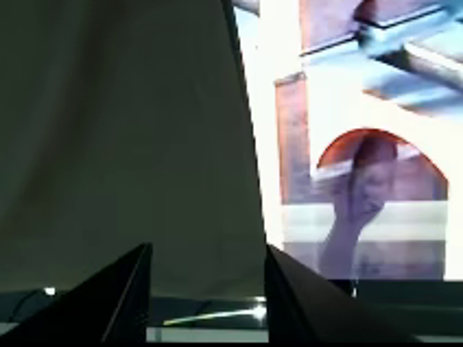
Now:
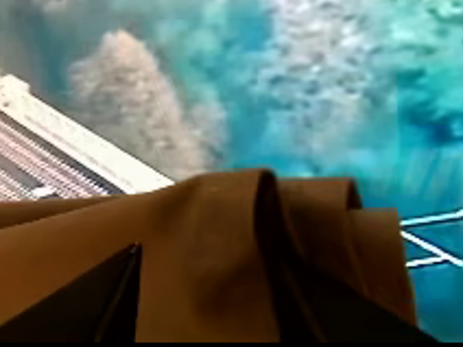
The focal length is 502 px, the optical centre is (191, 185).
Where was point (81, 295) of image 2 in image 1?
on the gripper
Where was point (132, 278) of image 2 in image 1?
on the gripper
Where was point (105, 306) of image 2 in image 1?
on the gripper
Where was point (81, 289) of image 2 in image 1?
on the gripper
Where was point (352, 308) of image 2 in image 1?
on the gripper
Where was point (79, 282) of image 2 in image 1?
on the gripper
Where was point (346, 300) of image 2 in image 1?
on the gripper
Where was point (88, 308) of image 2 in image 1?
on the gripper
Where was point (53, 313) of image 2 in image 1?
on the gripper
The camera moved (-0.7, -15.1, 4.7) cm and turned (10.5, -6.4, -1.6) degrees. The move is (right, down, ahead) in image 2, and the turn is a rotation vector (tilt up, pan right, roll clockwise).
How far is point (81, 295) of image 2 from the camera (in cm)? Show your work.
In image 1: it moves with the camera, so can't triangulate
Depth by eye: about 12.4 cm
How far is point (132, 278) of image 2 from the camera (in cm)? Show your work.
In image 1: it moves with the camera, so can't triangulate
Depth by eye: about 14.8 cm
